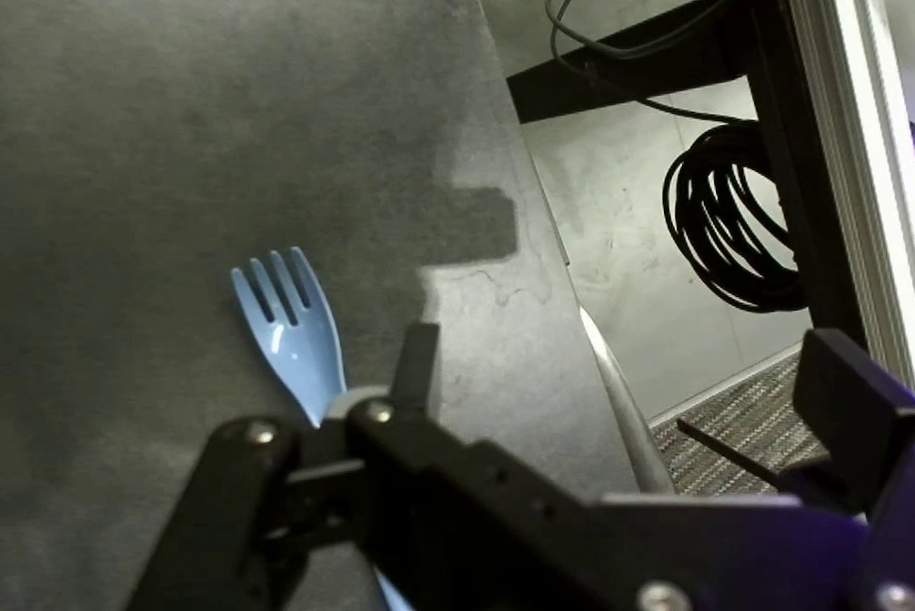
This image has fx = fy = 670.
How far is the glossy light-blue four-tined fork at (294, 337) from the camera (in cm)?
22.6
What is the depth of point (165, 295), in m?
0.227
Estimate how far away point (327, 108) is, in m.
0.235
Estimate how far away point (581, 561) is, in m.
0.074
